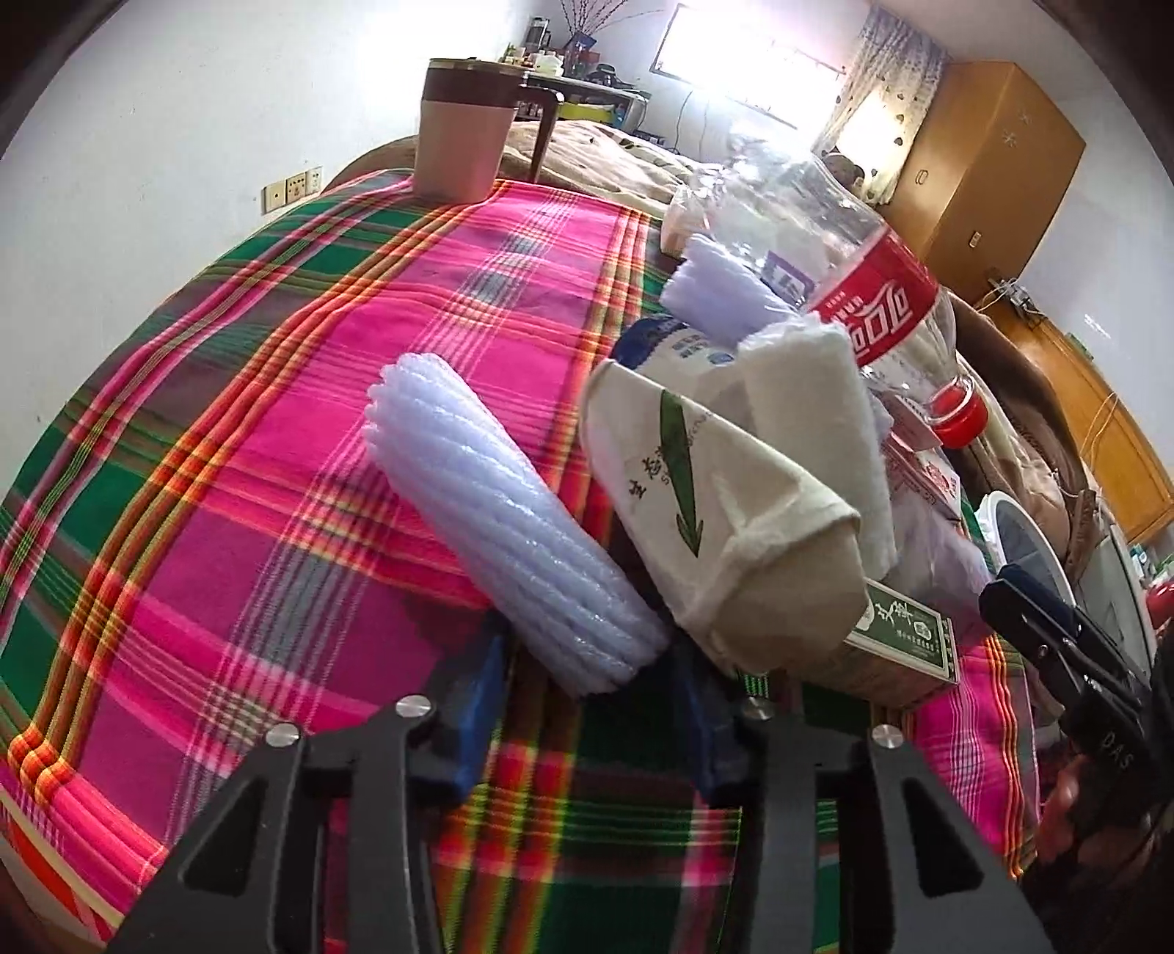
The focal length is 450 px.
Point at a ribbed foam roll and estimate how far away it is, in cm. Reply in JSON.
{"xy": [507, 529], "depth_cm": 10.6}
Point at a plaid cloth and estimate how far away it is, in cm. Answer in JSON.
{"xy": [243, 456], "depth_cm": 12.8}
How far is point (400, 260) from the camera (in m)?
0.225
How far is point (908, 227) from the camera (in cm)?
143.8
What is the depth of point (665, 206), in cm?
61.2
